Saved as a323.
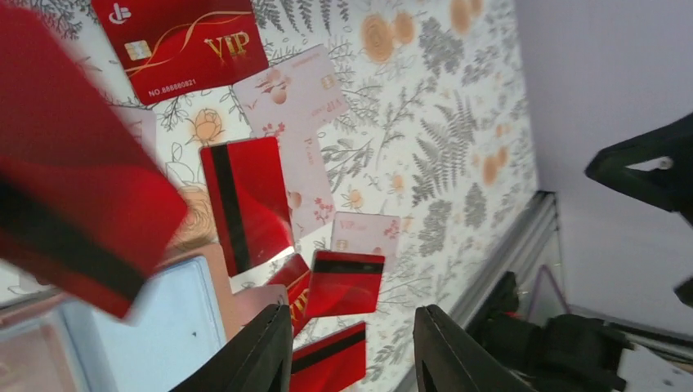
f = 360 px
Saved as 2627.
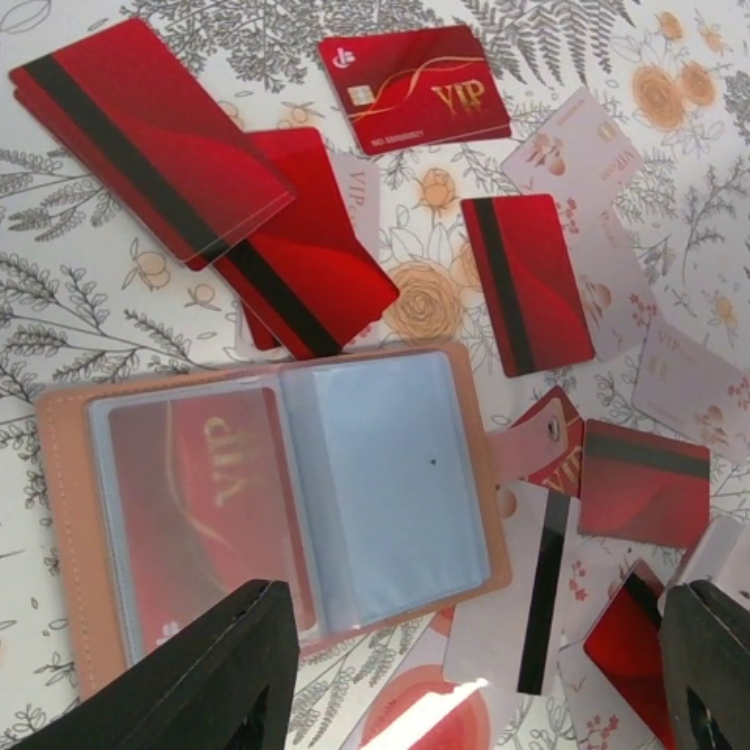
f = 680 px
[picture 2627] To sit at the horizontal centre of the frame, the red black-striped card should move left.
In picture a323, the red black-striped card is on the left.
